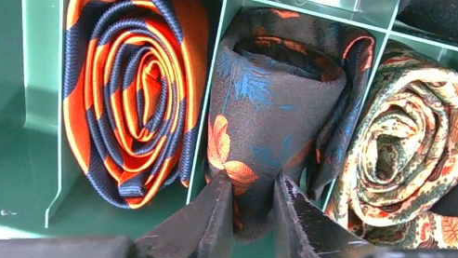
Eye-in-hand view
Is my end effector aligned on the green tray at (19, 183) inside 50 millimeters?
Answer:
No
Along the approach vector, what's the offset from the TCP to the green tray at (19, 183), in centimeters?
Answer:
1.3 centimeters
